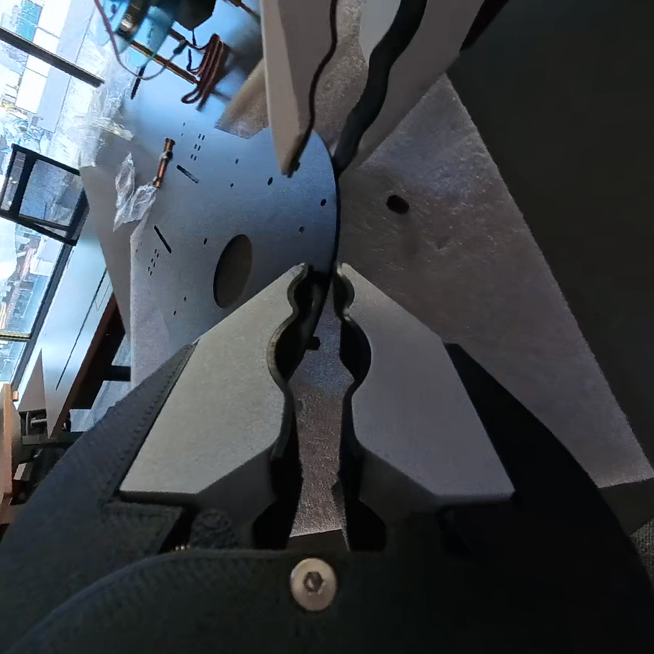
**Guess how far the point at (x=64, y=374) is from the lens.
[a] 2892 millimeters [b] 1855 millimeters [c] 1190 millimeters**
b

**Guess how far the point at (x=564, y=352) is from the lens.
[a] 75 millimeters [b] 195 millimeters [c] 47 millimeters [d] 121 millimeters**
d

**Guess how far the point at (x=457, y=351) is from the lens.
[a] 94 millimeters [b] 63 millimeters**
a

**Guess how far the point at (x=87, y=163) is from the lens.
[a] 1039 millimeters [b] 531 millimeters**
b

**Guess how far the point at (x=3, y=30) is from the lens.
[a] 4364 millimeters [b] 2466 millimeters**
b

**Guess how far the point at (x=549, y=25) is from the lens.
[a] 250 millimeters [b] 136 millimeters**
b

